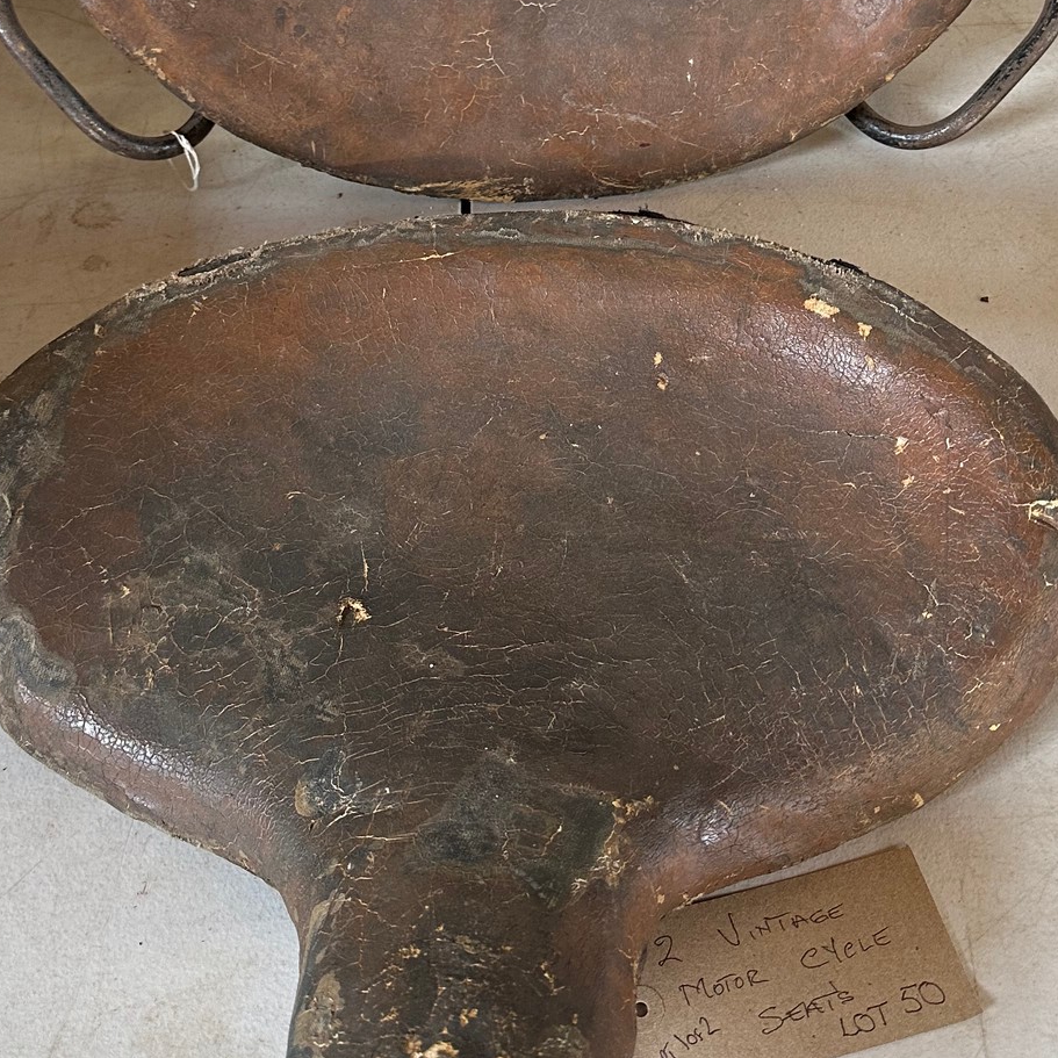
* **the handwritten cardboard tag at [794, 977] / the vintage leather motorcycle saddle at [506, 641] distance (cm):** 12.8
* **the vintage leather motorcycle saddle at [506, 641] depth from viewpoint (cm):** 74.7
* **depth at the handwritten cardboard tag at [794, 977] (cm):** 70.7
